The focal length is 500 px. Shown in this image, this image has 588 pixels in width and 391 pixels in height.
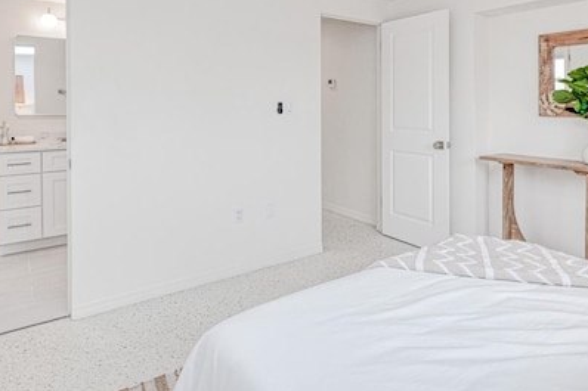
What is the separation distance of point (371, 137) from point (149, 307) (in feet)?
9.69

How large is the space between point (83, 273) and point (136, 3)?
1.73 metres

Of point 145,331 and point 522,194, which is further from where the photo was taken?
point 522,194

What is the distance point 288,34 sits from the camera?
394cm

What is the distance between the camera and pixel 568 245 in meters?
3.67

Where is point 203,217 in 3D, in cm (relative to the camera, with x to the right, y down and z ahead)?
(-65, 15, 371)

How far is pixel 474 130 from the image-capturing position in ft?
13.1

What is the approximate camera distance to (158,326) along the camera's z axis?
306 cm

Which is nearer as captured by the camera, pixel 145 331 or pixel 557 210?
pixel 145 331

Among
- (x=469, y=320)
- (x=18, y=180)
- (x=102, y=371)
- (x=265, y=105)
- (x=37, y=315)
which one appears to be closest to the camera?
(x=469, y=320)

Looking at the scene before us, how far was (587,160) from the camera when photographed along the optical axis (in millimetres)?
3158

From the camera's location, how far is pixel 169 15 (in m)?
3.38

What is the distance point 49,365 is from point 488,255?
7.15ft

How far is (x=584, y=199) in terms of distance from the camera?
11.6ft

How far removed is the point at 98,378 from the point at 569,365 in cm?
212

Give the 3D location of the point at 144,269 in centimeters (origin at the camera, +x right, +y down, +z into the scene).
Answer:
(-99, 49, 349)

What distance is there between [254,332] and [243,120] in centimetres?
257

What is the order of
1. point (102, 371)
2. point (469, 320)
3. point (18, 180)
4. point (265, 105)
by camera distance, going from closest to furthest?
point (469, 320)
point (102, 371)
point (265, 105)
point (18, 180)

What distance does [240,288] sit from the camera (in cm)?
361

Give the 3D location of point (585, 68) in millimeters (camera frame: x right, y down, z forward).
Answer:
(1911, -831, 3012)

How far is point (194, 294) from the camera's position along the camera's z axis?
354cm

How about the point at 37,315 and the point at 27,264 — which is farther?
the point at 27,264

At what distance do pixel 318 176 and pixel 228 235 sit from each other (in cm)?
95
